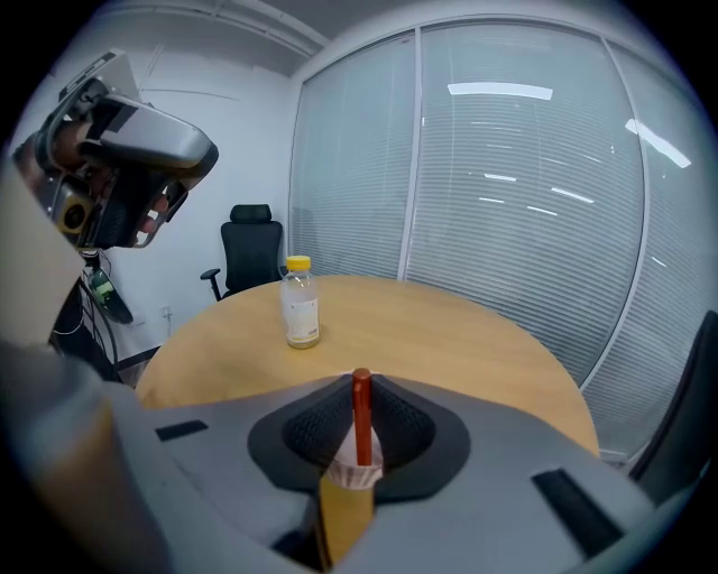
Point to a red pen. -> 362,413
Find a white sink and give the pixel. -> no white sink visible
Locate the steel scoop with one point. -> not in the image
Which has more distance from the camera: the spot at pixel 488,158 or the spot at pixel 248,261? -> the spot at pixel 248,261
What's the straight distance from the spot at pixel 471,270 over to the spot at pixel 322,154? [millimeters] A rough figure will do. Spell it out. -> one thousand two hundred nineteen millimetres
